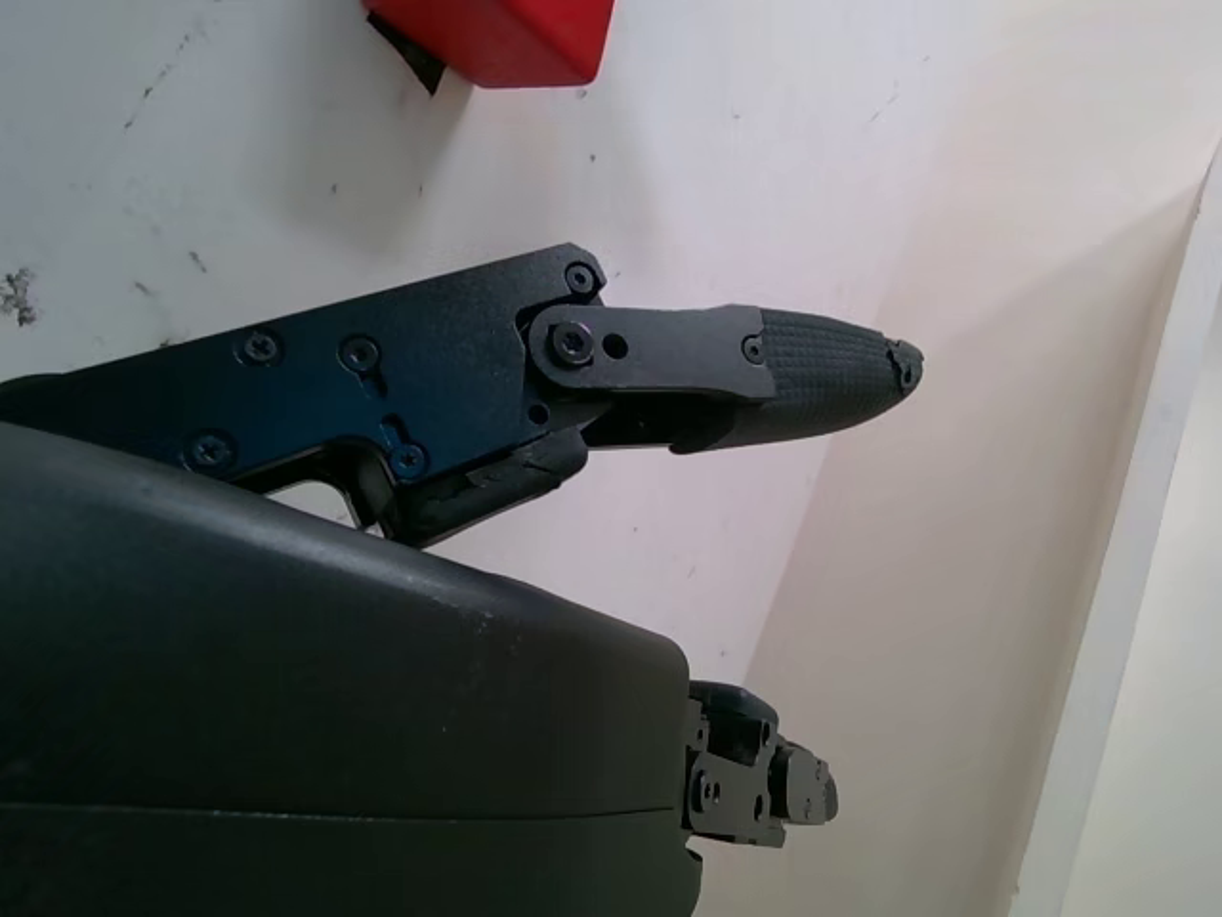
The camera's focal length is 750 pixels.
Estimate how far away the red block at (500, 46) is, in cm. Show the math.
Physical size ≈ 5.9 cm
Opposite edges: (394, 46), (604, 46)
Size in the image = 604 − 394 = 210 px
Distance from the camera = focal length × physical size ÷ size in the image = 750 × 5.9 ÷ 210 = 21.1 cm
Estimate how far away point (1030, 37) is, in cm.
74.6
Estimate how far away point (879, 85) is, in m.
0.57
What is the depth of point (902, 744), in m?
0.58
